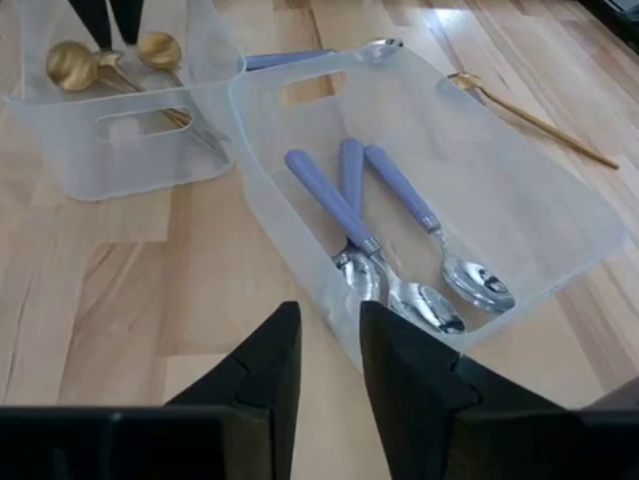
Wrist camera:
Work out how far the spot at pixel x=502, y=262 is from the camera's viewpoint. [inches] Leave out the unit.
Answer: 12.2
distance camera the spot at pixel x=611, y=96
[inches] Leave out the unit.
Answer: 19.0
Say the depth of the spot at pixel x=330, y=42. [inches] Leave out the unit.
Answer: 18.9
Estimate the distance between the camera and the spot at pixel x=252, y=204. [inches] Leave out the unit.
Answer: 12.1
